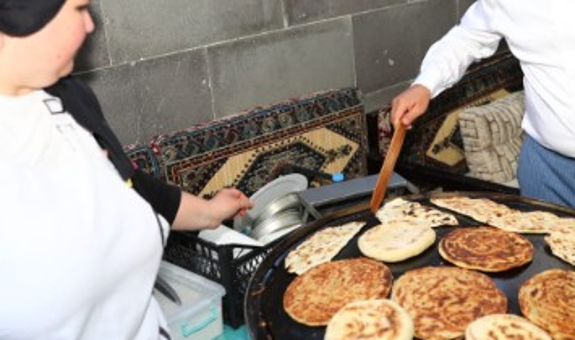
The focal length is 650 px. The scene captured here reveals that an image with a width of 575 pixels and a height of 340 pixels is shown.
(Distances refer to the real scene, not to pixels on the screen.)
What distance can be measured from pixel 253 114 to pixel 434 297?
1.54 m

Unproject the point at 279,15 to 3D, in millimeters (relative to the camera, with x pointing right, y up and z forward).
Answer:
(-32, 688, 2918)

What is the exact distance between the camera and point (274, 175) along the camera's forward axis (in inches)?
115

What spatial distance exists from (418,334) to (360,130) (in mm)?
1911

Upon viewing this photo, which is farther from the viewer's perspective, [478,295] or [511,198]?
[511,198]

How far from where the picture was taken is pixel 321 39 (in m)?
3.12

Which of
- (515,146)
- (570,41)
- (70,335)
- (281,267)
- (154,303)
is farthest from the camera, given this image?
(515,146)

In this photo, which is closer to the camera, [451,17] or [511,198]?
[511,198]

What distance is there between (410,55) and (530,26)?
1.37 metres

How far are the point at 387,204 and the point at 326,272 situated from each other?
454 millimetres

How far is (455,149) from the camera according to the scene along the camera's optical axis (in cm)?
384

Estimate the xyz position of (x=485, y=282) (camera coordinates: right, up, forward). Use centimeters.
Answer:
(47, -27, 153)

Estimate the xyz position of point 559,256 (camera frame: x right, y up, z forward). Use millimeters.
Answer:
(692, -222, 1596)

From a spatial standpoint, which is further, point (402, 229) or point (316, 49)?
point (316, 49)

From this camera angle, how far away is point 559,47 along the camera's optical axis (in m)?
2.21

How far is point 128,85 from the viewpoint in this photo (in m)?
2.55

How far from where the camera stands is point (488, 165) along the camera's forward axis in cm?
366

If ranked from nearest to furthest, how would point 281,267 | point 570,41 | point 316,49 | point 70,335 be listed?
1. point 70,335
2. point 281,267
3. point 570,41
4. point 316,49

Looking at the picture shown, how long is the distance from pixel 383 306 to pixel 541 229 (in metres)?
0.60

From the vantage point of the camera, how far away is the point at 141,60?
256 cm

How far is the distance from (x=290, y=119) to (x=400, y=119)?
944 mm

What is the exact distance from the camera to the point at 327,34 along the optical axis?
314cm

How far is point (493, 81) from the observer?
13.2 ft
